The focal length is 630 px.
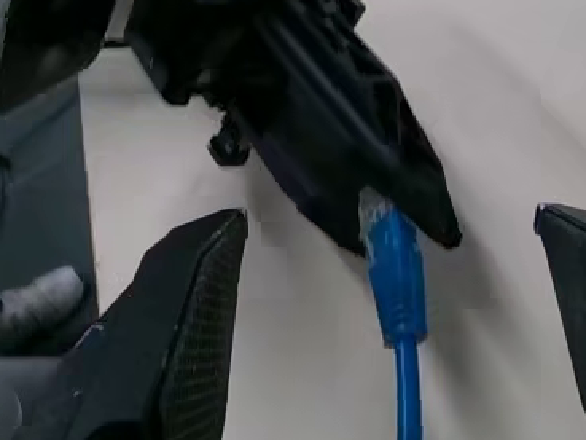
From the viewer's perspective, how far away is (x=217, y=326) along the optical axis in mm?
81

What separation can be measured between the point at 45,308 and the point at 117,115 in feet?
2.797

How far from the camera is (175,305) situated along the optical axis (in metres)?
0.071

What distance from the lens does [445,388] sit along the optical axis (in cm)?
17.9

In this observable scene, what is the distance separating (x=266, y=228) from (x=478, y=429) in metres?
0.098

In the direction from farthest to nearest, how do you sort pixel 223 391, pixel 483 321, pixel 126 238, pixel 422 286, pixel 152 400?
pixel 126 238 > pixel 483 321 > pixel 422 286 > pixel 223 391 > pixel 152 400

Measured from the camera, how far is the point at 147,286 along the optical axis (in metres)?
0.076

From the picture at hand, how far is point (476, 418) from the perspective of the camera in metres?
0.172

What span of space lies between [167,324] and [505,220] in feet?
0.521

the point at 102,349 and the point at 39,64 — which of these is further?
the point at 39,64

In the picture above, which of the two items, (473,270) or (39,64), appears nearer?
(39,64)

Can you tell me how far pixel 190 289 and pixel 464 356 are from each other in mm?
128

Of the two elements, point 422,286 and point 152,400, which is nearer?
point 152,400

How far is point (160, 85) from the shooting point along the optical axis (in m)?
0.170

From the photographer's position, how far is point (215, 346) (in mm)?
80

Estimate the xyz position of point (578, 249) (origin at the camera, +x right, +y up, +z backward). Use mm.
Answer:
(40, -4, -86)

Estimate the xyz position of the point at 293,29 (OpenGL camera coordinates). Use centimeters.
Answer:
(0.0, 4.9, -15.8)

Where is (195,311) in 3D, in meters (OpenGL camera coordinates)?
(-0.011, -0.010, -0.072)

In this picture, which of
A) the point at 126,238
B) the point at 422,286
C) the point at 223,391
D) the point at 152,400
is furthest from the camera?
the point at 126,238

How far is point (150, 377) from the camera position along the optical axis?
0.206 ft

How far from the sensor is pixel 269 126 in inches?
6.78

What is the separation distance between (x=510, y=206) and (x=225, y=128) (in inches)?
3.81

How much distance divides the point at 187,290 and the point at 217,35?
0.103 m
